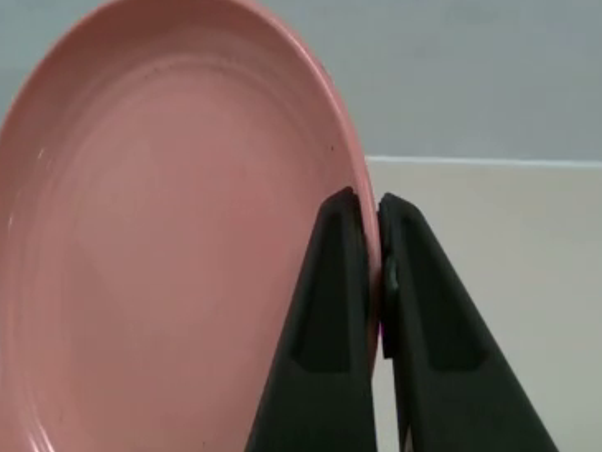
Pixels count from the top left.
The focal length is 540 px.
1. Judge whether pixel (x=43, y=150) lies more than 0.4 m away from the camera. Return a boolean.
false
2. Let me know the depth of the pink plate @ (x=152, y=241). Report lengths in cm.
16.9 cm
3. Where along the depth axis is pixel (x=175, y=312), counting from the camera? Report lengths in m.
0.162 m
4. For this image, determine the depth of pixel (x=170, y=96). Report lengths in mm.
167 mm
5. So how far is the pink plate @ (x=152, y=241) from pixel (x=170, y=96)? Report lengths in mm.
45 mm
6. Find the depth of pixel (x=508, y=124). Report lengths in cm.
63.8 cm
